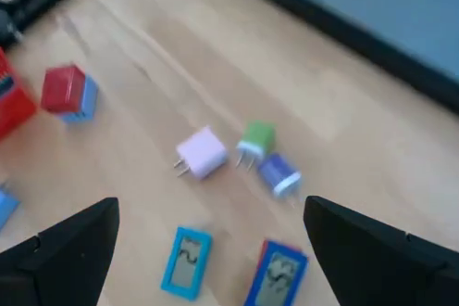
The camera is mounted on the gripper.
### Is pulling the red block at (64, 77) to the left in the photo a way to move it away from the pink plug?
yes

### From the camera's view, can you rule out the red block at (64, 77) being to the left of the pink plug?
no

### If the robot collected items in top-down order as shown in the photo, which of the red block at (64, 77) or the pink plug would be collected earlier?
the red block

